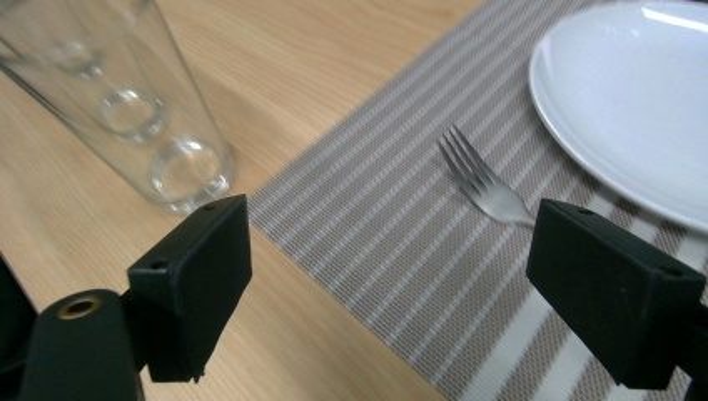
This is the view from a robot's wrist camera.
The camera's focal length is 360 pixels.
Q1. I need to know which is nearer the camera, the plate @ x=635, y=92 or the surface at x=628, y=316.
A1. The surface at x=628, y=316, by the look of it.

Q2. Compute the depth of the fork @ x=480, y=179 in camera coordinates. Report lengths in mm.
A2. That's 211 millimeters.

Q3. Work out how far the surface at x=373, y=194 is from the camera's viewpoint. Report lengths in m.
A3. Maybe 0.213 meters.

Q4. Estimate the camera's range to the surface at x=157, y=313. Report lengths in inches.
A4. I'd estimate 2.5 inches.

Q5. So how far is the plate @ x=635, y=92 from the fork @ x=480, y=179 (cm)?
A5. It comes to 13.3 centimeters.

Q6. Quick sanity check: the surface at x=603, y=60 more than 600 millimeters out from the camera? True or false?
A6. false

